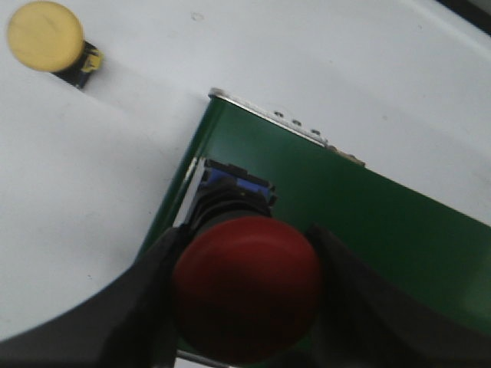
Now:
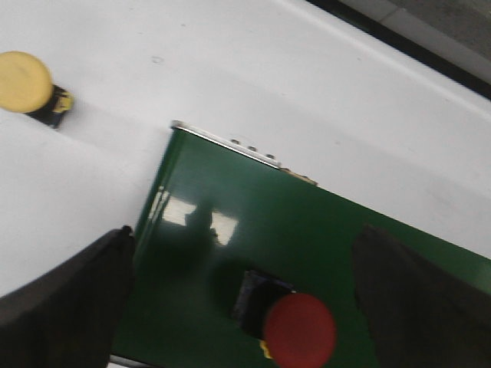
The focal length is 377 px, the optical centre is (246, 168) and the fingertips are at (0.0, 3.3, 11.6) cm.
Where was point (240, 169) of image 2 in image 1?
[283, 144]
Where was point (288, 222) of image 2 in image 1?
[331, 204]
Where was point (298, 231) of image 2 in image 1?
[340, 215]
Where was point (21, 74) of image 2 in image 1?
[51, 27]
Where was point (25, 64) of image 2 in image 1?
[56, 17]
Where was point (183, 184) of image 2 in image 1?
[218, 156]
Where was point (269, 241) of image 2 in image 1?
[309, 222]
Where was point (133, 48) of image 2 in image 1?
[170, 2]
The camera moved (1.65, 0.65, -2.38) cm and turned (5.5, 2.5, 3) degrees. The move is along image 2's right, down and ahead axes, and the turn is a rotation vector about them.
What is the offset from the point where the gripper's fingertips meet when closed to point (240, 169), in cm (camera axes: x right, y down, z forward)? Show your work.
In image 1: (283, 144)
Lens distortion: small
Corrected for the turn = (283, 144) rotated by (-5.5, -2.5, -3) degrees = (266, 179)
Disparity in x = 266 − 240 = 26 px
Pixels from centre = 266 − 246 = 20 px
Depth = (focal length × move right − pixels from centre × move ahead) ÷ disparity = (377 × 1.65 − 20 × (-2.38)) ÷ 26 = (622.05 − (-47.6)) ÷ 26 = 669.65 ÷ 26 = 25.8 cm
Right of the camera = (x − centre x) × depth ÷ focal length = (240 − 246) × 25.8 ÷ 377 = -0.4 cm
Down from the camera = (y − centre y) × depth ÷ focal length = (169 − 168) × 25.8 ÷ 377 = 0.1 cm
From the fingertips = (right, down, depth) − fingertips = (-0.4, 0.1, 25.8) − (0.0, 3.3, 11.6) = (-0.4, -3.2, 14.2) cm
Would closing now pinch that exact spot? no
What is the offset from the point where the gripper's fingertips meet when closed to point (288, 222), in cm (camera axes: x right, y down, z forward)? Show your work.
In image 1: (331, 204)
Lens distortion: small
Corrected for the turn = (331, 204) rotated by (-5.5, -2.5, -3) degrees = (318, 236)
Disparity in x = 318 − 288 = 30 px
Pixels from centre = 318 − 246 = 72 px
Depth = (focal length × move right − pixels from centre × move ahead) ÷ disparity = (377 × 1.65 − 72 × (-2.38)) ÷ 30 = (622.05 − (-171.36)) ÷ 30 = 793.41 ÷ 30 = 26.4 cm
Right of the camera = (x − centre x) × depth ÷ focal length = (288 − 246) × 26.4 ÷ 377 = 2.9 cm
Down from the camera = (y − centre y) × depth ÷ focal length = (222 − 168) × 26.4 ÷ 377 = 3.8 cm
From the fingertips = (right, down, depth) − fingertips = (2.9, 3.8, 26.4) − (0.0, 3.3, 11.6) = (2.9, 0.5, 14.8) cm
Would closing now pinch that exact spot? no
